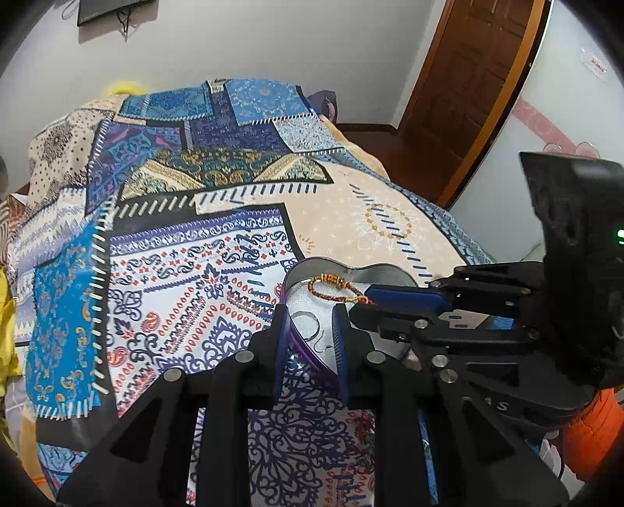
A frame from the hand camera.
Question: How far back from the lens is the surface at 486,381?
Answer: 6.3 cm

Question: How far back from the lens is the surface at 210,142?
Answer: 42.7 cm

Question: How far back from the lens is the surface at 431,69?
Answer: 130.4 cm

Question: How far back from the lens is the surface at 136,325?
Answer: 13.0 cm

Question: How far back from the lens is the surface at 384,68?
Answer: 135.5 cm

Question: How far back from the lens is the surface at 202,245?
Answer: 18.5 cm

